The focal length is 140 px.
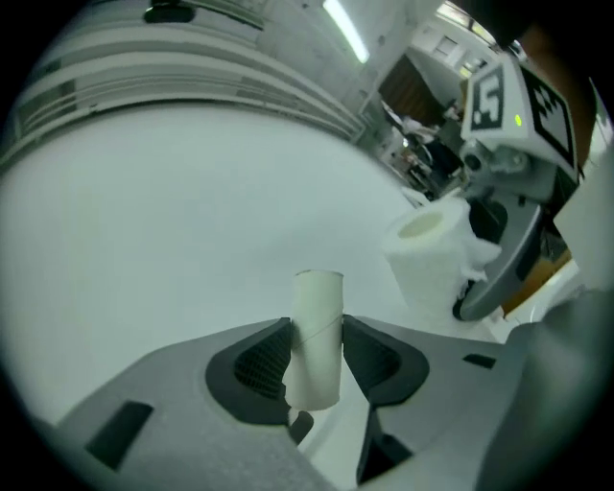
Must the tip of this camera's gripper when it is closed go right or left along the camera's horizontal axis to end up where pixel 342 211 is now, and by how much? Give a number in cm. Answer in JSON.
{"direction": "right", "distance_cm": 11.9}

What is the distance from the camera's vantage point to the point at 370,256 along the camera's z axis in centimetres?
47.3

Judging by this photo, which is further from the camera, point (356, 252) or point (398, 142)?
point (398, 142)

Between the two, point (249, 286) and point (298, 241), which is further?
point (298, 241)

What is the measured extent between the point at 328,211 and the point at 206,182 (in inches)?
15.69

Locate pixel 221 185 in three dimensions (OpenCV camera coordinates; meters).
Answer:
(-0.246, -0.165, 0.343)

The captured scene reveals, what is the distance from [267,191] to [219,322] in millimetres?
371

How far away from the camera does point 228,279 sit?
224 millimetres

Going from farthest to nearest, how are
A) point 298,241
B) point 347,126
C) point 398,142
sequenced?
point 398,142 > point 347,126 > point 298,241

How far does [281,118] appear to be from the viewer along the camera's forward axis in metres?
1.325

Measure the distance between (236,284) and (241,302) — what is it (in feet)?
0.107

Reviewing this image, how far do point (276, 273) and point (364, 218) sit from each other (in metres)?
0.510

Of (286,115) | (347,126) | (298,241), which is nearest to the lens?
(298,241)

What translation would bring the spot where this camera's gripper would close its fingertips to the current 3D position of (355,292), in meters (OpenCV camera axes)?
(0.104, 0.064, 0.235)

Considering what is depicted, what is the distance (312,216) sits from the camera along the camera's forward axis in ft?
1.475

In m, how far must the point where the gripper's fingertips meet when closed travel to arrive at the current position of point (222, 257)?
0.217

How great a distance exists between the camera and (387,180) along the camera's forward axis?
1.937 m

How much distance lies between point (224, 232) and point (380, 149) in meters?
5.910

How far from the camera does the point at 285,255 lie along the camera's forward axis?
1.028 ft

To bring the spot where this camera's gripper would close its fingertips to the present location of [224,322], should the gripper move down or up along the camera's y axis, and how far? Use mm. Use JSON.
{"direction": "down", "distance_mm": 63}

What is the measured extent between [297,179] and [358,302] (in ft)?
1.628

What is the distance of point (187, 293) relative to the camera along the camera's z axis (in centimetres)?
17.7

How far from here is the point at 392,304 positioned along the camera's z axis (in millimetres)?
383

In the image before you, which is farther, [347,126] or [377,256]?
[347,126]

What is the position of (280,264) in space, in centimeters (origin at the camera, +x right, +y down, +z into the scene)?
(-6.2, 3.9, 29.4)

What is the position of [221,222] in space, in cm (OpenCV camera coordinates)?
(-19.2, -4.8, 28.0)

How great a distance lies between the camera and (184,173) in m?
0.305
